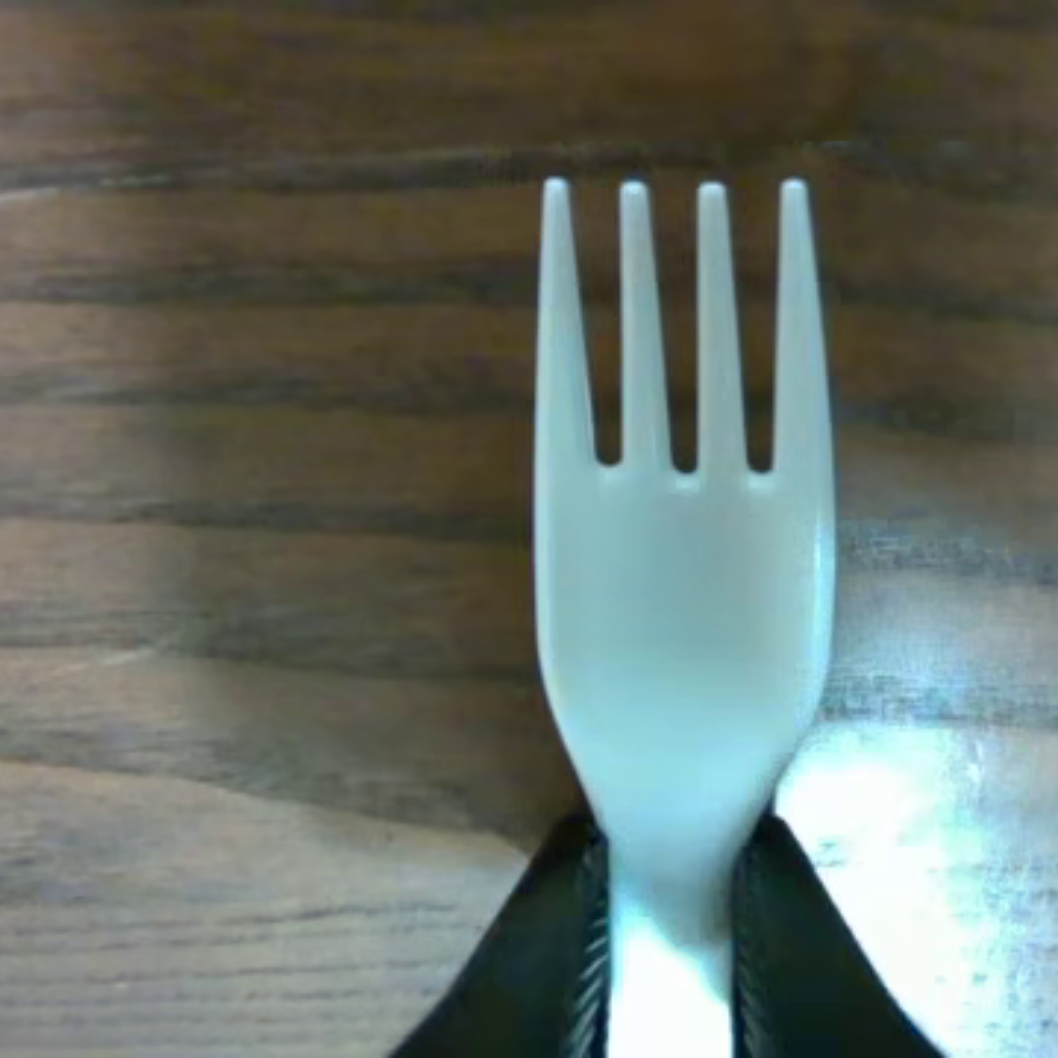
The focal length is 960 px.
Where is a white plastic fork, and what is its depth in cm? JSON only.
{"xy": [683, 556], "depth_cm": 8.0}
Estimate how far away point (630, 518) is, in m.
0.08
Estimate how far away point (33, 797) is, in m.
0.09
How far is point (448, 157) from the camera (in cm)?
7.3
